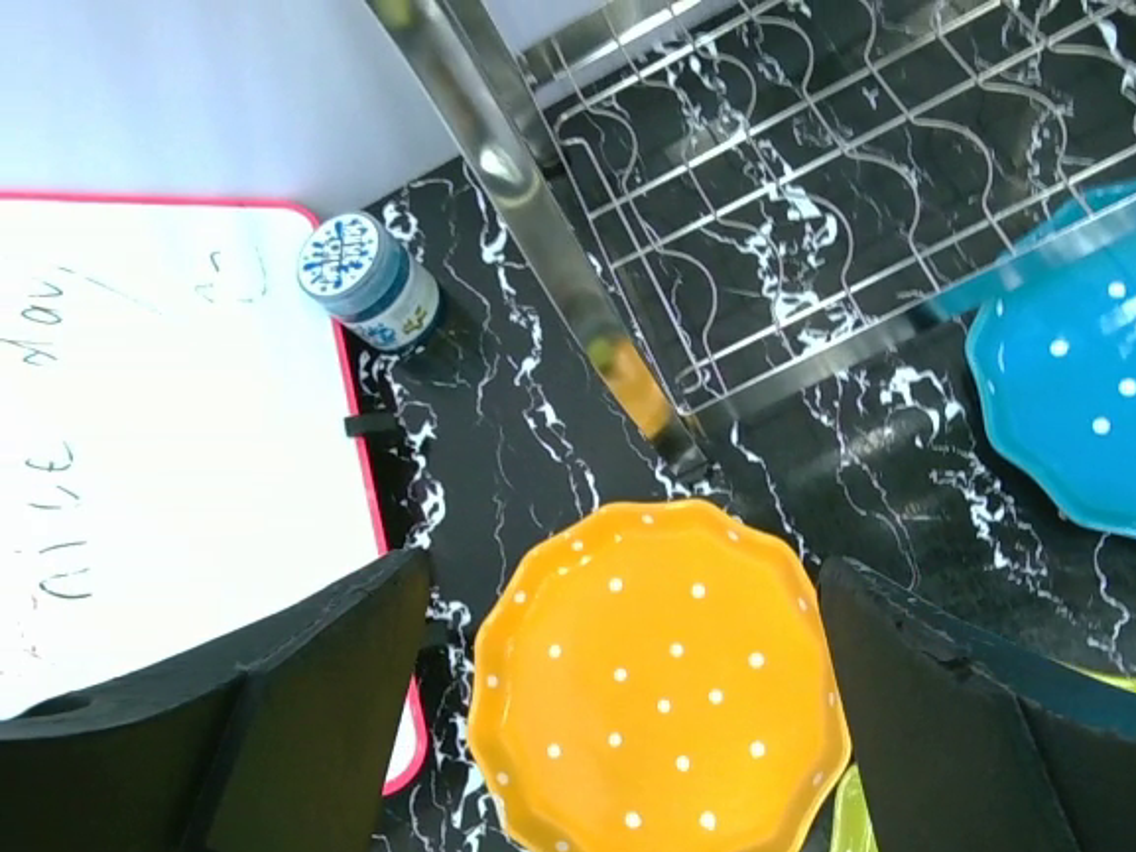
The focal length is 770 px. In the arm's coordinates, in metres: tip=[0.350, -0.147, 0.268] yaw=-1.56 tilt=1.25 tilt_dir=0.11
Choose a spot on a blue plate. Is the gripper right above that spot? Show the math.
Blue plate: pixel (1117, 365)
Spot straight below the gripper: (782, 697)
Error right in the picture ≈ 0.172 m
Error up in the picture ≈ 0.151 m
Picture right, in the arm's axes = (cos(yaw), sin(yaw)) = (cos(-1.56), sin(-1.56)) = (0.011, -1.000)
Picture up, in the arm's axes = (-sin(yaw), cos(yaw)) = (1.000, 0.011)
Move = error right * picture right + error up * picture up = 0.172 * (0.011, -1.000) + 0.151 * (1.000, 0.011) = (0.153, -0.170) m
Goal = tip + move = (0.350, -0.147) + (0.153, -0.170) = (0.503, -0.317) m
Distance to move = sqrt(0.153^2 + (-0.170)^2) = 0.229 m
Lined up (within 0.02 m)? 0.229 >= 0.02, so no
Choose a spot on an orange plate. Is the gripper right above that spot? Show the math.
Orange plate: pixel (658, 736)
Spot straight below the gripper: (782, 697)
Error right in the picture ≈ -0.062 m
Error up in the picture ≈ -0.017 m
Picture right, in the arm's axes = (cos(yaw), sin(yaw)) = (cos(-1.56), sin(-1.56)) = (0.011, -1.000)
Picture up, in the arm's axes = (-sin(yaw), cos(yaw)) = (1.000, 0.011)
Move = error right * picture right + error up * picture up = -0.062 * (0.011, -1.000) + (-0.017) * (1.000, 0.011) = (-0.018, 0.062) m
Goal = tip + move = (0.350, -0.147) + (-0.018, 0.062) = (0.332, -0.085) m
Distance to move = sqrt((-0.018)^2 + 0.062^2) = 0.065 m
Lined up (within 0.02 m)? 0.065 >= 0.02, so no
